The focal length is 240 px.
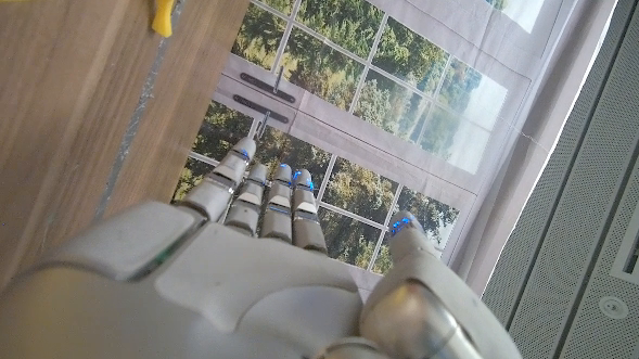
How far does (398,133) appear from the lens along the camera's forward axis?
61.8 cm

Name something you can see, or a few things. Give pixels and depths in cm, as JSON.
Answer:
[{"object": "wooden worktop", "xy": [53, 98], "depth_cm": 15.6}]

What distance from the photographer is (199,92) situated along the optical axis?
416 millimetres

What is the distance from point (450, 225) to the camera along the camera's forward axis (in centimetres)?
68.5

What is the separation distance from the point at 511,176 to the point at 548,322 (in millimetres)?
826

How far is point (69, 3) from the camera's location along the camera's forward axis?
0.469 feet

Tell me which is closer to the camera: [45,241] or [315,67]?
[45,241]

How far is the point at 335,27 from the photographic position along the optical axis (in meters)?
0.555

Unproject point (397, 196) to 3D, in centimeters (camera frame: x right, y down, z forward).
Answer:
(20.5, 4.3, 64.0)

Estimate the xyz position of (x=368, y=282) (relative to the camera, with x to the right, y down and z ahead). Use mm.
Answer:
(131, 257, 653)

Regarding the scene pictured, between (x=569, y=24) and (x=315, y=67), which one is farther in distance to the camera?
(x=569, y=24)

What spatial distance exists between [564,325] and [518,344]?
0.209 meters

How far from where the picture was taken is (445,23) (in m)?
0.610

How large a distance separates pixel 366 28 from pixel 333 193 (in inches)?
14.37

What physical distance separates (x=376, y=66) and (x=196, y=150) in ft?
1.469

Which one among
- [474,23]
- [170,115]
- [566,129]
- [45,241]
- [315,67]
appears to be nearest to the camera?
[45,241]

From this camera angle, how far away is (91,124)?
198 millimetres

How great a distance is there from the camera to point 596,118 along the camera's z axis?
1.139m
